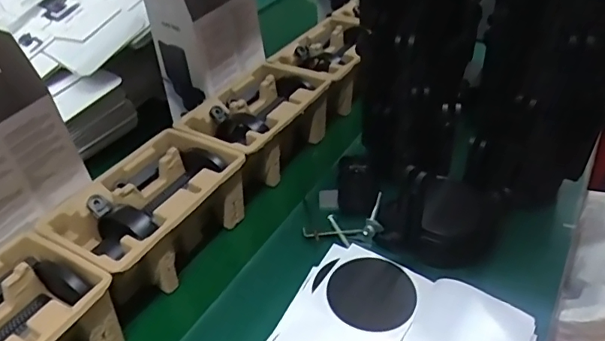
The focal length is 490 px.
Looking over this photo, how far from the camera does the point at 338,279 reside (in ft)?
1.826

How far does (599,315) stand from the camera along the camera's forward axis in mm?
786

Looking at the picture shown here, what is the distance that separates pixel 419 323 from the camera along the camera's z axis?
49.9cm

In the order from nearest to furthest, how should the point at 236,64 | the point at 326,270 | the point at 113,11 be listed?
the point at 326,270
the point at 236,64
the point at 113,11

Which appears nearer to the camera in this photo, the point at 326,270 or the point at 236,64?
the point at 326,270

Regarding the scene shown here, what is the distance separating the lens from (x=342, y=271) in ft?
1.855

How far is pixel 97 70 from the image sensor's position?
2.709 ft

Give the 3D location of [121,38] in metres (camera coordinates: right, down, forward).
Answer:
(-0.307, -0.223, 0.837)

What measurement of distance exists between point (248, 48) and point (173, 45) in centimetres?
11.6

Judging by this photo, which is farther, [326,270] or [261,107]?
[261,107]

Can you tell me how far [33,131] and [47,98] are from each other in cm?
4.0

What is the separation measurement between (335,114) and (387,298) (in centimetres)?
41.4

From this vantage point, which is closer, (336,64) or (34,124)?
(34,124)

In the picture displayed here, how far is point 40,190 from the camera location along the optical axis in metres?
0.563

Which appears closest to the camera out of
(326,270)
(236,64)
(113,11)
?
(326,270)

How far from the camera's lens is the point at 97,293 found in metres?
0.492

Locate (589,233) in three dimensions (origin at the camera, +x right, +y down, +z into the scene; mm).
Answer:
(596, 132, 1025)

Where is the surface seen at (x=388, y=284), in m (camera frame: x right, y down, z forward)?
(0.096, 0.126, 0.549)

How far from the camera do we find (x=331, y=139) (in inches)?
33.99

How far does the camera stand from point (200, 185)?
0.600 meters

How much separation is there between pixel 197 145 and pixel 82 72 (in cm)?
29.7

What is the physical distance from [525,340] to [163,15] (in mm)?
625

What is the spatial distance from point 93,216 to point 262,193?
0.787 ft
